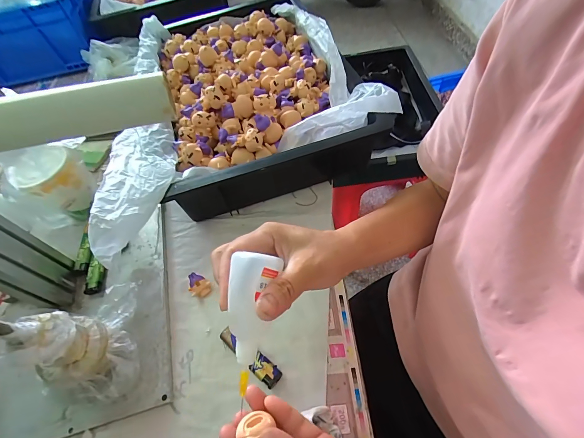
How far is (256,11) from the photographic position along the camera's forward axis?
0.592m

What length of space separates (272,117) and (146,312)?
30.1 centimetres

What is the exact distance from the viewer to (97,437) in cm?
30.9

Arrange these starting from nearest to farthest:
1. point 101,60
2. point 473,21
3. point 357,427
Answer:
1. point 357,427
2. point 101,60
3. point 473,21

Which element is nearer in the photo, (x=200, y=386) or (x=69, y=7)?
(x=200, y=386)

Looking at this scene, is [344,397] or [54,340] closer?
[54,340]

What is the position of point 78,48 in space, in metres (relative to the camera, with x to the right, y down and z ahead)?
(-0.488, -0.389, 0.701)

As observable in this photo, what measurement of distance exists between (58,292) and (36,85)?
620 millimetres

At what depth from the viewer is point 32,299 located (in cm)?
35.8

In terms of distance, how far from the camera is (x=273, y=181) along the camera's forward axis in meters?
0.415

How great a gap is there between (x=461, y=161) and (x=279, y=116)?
0.823ft

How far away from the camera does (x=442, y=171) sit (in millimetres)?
330

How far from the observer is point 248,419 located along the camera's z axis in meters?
0.246

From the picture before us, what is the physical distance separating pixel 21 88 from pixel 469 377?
40.11 inches

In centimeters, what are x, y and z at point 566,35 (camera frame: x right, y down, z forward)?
(16.3, -10.9, 18.2)

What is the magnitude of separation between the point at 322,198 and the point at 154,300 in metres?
0.259

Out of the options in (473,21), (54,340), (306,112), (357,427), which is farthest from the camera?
(473,21)

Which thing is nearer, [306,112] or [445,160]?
[445,160]

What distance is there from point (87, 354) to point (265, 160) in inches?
10.94

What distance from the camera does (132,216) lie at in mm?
343

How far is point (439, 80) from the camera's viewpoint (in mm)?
1425

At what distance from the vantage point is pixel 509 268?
23.1 centimetres

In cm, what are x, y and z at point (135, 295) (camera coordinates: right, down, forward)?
(-19.0, 9.3, 37.2)
